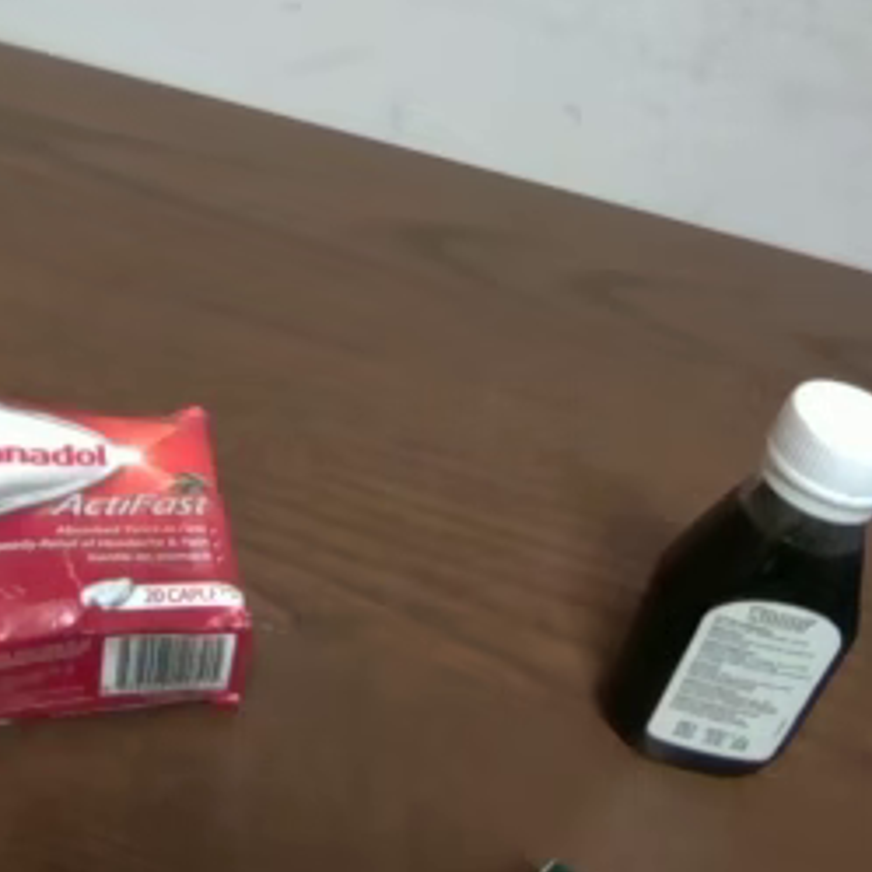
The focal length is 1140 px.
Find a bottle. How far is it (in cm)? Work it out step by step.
Position in the image: (747, 621)
Opposite edges: (682, 536), (857, 624)
Span in pixels = sqrt((857 - 682)^2 + (624 - 536)^2) = 196 px
Real span ≈ 4.6 cm
Distance = focal length * real span / span in pixels = 1140 * 4.6 / 196 = 26.8 cm
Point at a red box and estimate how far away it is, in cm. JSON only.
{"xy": [99, 625], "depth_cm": 26.5}
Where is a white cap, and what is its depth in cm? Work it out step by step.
Position in the image: (842, 443)
Opposite edges: (807, 513), (866, 394)
Span in pixels = sqrt((866 - 807)^2 + (513 - 394)^2) = 133 px
Real span ≈ 3.1 cm
Distance = focal length * real span / span in pixels = 1140 * 3.1 / 133 = 26.6 cm
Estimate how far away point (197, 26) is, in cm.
60.2
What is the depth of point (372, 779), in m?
0.285
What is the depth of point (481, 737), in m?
0.302
